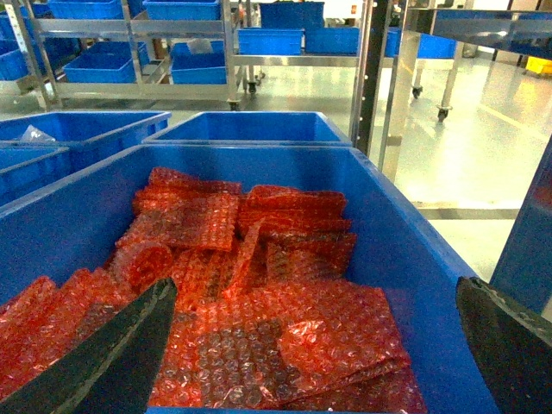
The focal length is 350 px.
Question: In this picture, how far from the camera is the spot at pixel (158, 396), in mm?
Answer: 216 mm

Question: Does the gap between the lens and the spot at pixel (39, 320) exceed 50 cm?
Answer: no

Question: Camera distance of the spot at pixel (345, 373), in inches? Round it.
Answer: 9 in

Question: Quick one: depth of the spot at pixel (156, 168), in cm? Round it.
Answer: 52 cm

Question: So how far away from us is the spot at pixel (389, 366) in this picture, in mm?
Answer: 235 mm

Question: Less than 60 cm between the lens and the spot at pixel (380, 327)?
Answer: yes

